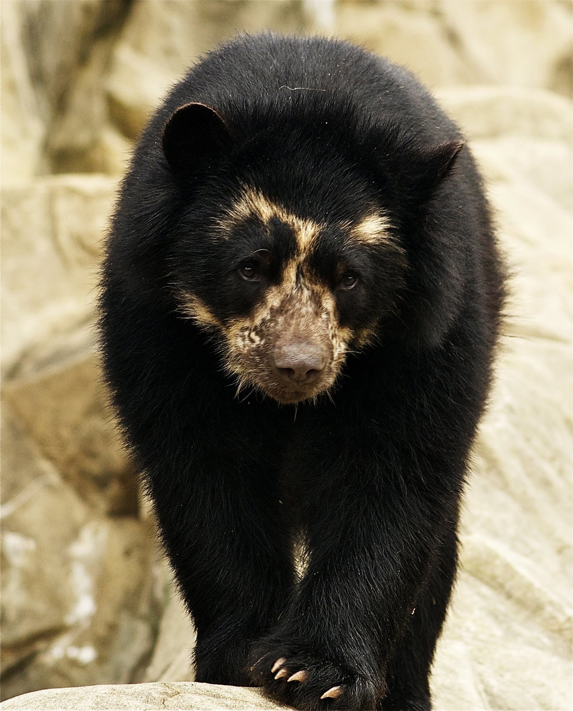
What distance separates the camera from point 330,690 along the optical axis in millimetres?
3184

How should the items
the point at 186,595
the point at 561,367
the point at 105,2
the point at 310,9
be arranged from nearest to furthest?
the point at 186,595
the point at 561,367
the point at 105,2
the point at 310,9

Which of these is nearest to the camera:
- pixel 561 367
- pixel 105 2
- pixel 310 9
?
pixel 561 367

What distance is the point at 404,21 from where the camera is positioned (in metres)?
15.7

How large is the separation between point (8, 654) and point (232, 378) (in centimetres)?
572

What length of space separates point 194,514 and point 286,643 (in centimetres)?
62

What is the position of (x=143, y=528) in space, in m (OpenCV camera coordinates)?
(-1.31, 1.58, 8.58)

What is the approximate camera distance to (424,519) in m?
3.47

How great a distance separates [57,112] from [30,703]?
1015cm

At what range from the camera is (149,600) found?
7355 millimetres

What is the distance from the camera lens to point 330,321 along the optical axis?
3344 mm

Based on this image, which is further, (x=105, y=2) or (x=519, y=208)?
(x=105, y=2)

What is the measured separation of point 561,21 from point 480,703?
15.2 metres

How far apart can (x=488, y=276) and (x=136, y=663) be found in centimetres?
516

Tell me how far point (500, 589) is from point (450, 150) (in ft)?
8.72

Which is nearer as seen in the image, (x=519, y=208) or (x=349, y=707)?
(x=349, y=707)

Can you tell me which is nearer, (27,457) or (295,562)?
(295,562)

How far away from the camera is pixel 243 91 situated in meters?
3.37

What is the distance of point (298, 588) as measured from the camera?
3498 mm

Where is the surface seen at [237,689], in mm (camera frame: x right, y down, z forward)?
(-168, 1141, 3213)

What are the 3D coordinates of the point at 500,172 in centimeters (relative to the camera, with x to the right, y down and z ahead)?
(201, -172, 882)

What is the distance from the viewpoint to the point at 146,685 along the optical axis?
3043 mm

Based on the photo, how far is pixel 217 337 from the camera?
3609 mm
